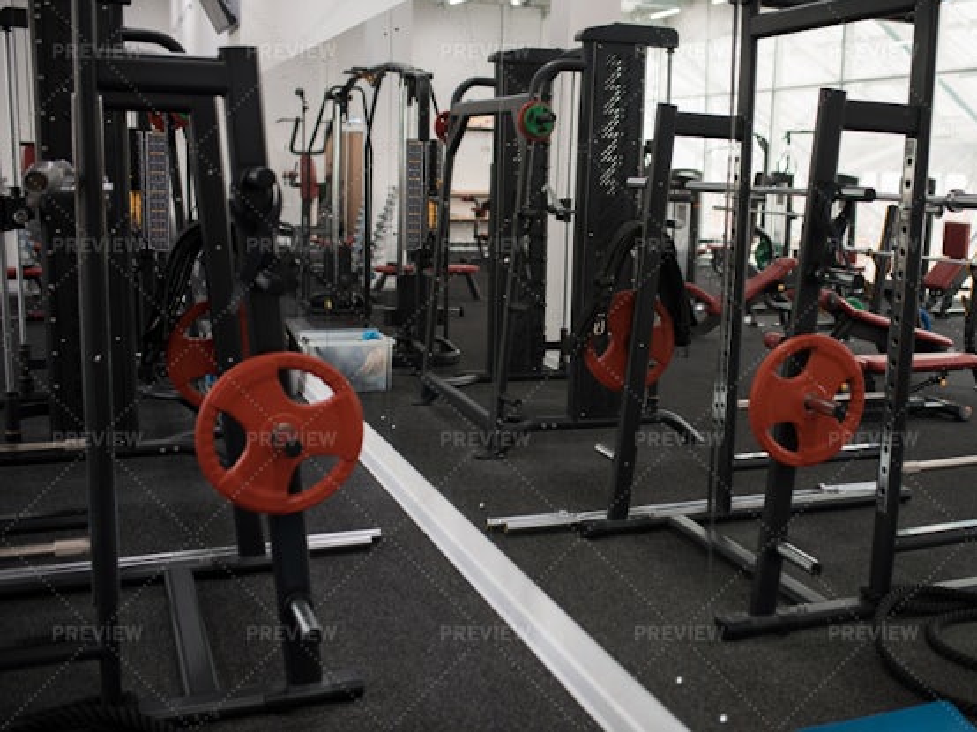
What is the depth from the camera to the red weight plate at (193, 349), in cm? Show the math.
Edge pixels: (186, 310), (196, 408)
True size across the view ≈ 27.5 cm
Size in pixels = √((196 - 186)² + (408 - 310)²) = 99 px
Focal length ≈ 970 px
Distance from the camera = focal length × true size / size in pixels = 970 × 27.5 / 99 = 269.4 cm
